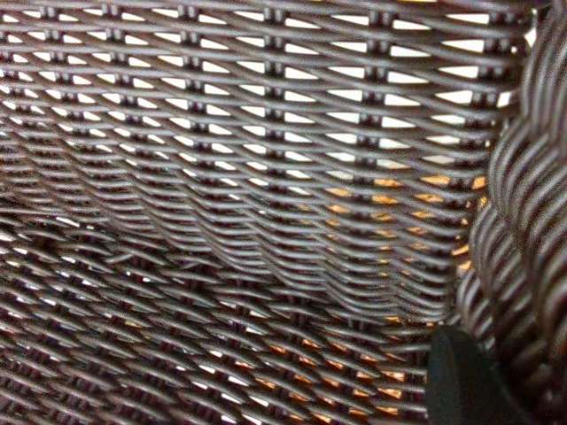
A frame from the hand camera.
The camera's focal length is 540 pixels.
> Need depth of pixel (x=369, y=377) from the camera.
20.4 centimetres
